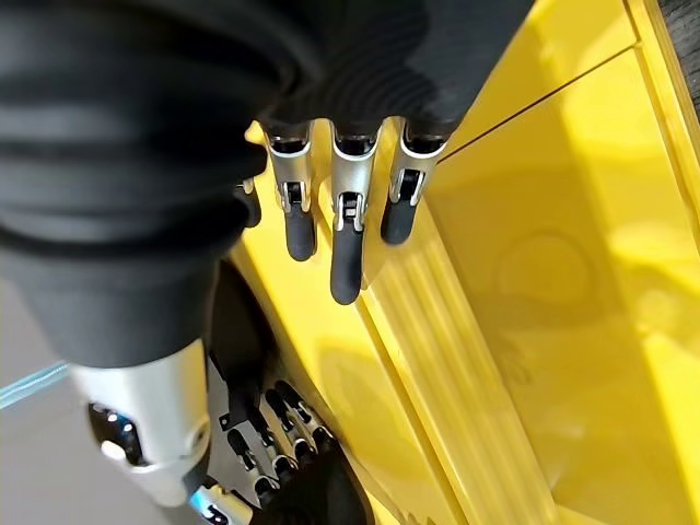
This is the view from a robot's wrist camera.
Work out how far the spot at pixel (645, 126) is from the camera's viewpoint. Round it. ~33 cm
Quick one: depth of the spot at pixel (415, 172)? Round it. ~12 cm
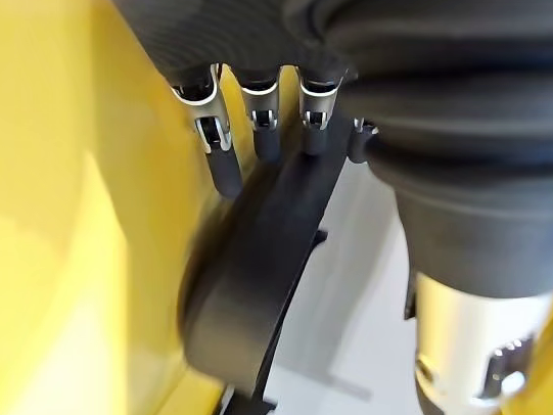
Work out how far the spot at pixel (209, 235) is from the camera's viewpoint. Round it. ~18 cm
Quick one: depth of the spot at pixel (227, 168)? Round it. ~14 cm
